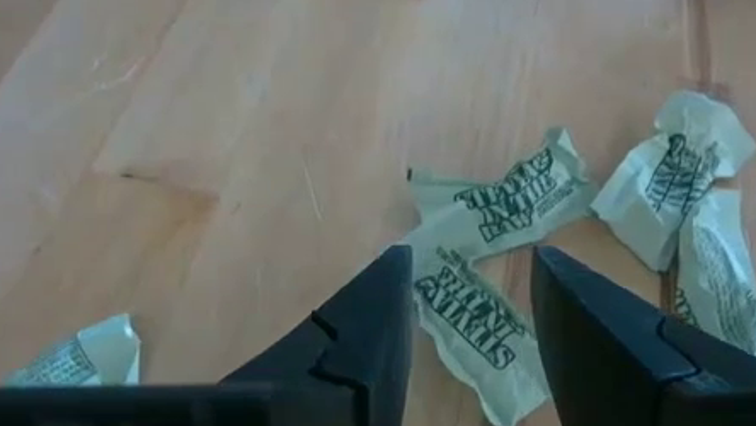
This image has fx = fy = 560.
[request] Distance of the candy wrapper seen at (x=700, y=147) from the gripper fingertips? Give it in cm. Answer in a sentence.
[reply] The fingertips are 9.6 cm from the candy wrapper seen at (x=700, y=147).
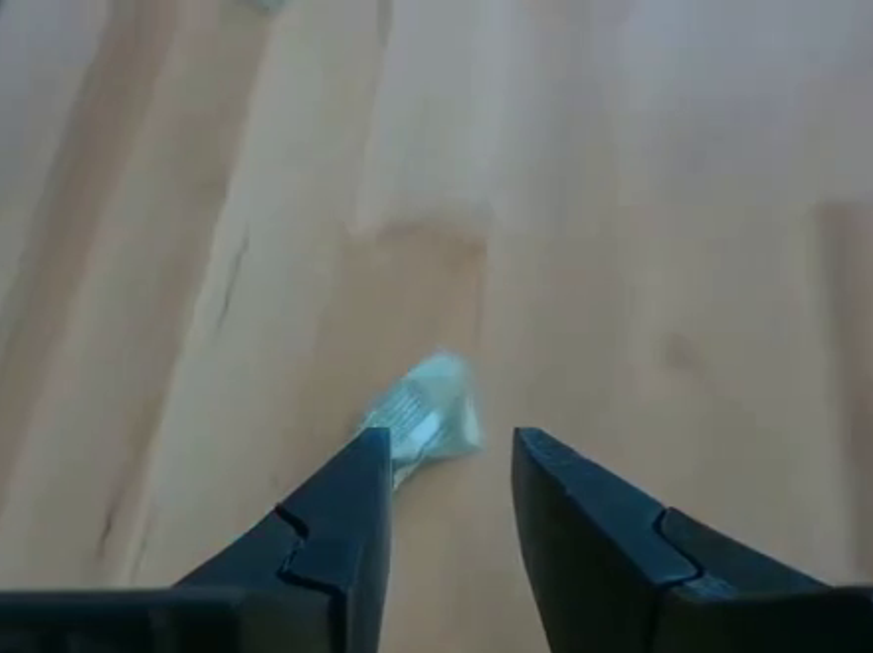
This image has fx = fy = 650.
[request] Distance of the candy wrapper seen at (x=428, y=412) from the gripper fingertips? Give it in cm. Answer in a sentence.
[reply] The fingertips are 5.5 cm from the candy wrapper seen at (x=428, y=412).
